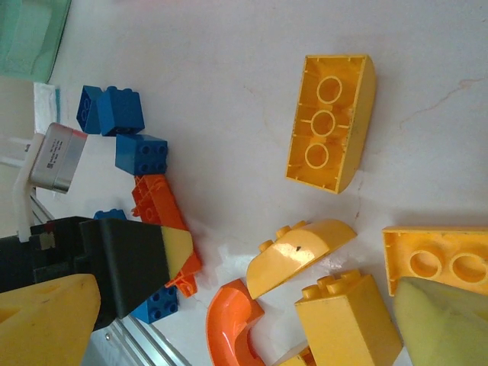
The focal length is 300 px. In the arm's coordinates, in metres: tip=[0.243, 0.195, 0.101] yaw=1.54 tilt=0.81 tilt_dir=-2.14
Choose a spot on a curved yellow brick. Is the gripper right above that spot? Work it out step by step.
Curved yellow brick: at (297, 255)
Going straight down, the gripper lands at: (342, 244)
Offset right in the picture ≈ -0.019 m
Offset up in the picture ≈ -0.008 m
Picture right, in the arm's axes = (cos(yaw), sin(yaw)) = (cos(1.54), sin(1.54)) = (0.031, 1.000)
Picture up, in the arm's axes = (-sin(yaw), cos(yaw)) = (-1.000, 0.031)
Move = offset right × picture right + offset up × picture up = -0.019 × (0.031, 1.000) + (-0.008) × (-1.000, 0.031) = (0.007, -0.019) m
Target = tip + move = (0.243, 0.195) + (0.007, -0.019) = (0.250, 0.176) m
Distance to move = √(0.007² + (-0.019)²) = 0.02025 m
Lined up (within 0.02 m)? 0.02025 ≥ 0.02, so no
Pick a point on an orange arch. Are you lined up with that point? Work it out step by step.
Orange arch: at (232, 328)
Going straight down, the gripper lands at: (342, 244)
Offset right in the picture ≈ -0.084 m
Offset up in the picture ≈ -0.082 m
Picture right, in the arm's axes = (cos(yaw), sin(yaw)) = (cos(1.54), sin(1.54)) = (0.031, 1.000)
Picture up, in the arm's axes = (-sin(yaw), cos(yaw)) = (-1.000, 0.031)
Move = offset right × picture right + offset up × picture up = -0.084 × (0.031, 1.000) + (-0.082) × (-1.000, 0.031) = (0.079, -0.087) m
Target = tip + move = (0.243, 0.195) + (0.079, -0.087) = (0.322, 0.108) m
Distance to move = √(0.079² + (-0.087)²) = 0.118 m
Lined up (within 0.02 m)? 0.118 ≥ 0.02, so no
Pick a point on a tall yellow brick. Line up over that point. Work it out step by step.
Tall yellow brick: at (347, 320)
Going straight down, the gripper lands at: (342, 244)
Offset right in the picture ≈ 0.008 m
Offset up in the picture ≈ -0.032 m
Picture right, in the arm's axes = (cos(yaw), sin(yaw)) = (cos(1.54), sin(1.54)) = (0.031, 1.000)
Picture up, in the arm's axes = (-sin(yaw), cos(yaw)) = (-1.000, 0.031)
Move = offset right × picture right + offset up × picture up = 0.008 × (0.031, 1.000) + (-0.032) × (-1.000, 0.031) = (0.032, 0.007) m
Target = tip + move = (0.243, 0.195) + (0.032, 0.007) = (0.275, 0.202) m
Distance to move = √(0.032² + 0.007²) = 0.033 m
Lined up before the move (within 0.02 m)? 0.033 ≥ 0.02, so no
